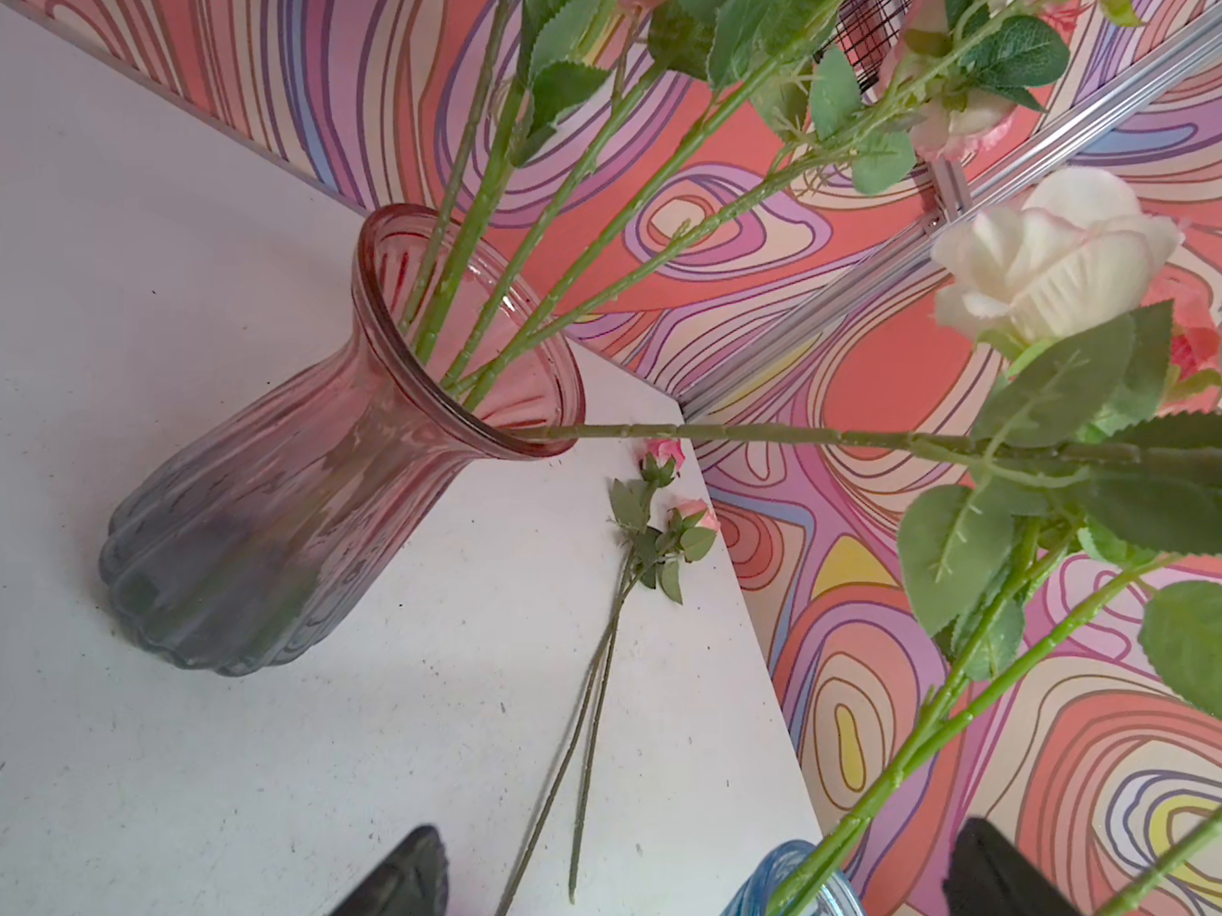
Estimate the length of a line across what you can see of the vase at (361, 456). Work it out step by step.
Actual size: about 19.5 cm
Opposite edges: (182, 665), (468, 332)
Size in pixels = sqrt((468 - 182)^2 + (665 - 332)^2) = 439 px
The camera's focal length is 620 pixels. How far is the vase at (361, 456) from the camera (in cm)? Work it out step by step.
Depth = focal length * actual size / size in pixels = 620 * 19.5 / 439 = 27.5 cm
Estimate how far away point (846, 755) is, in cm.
76.9
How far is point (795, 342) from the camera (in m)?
0.91
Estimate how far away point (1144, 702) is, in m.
0.61
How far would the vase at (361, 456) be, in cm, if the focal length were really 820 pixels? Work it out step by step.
Depth = focal length * actual size / size in pixels = 820 * 19.5 / 439 = 36.4 cm
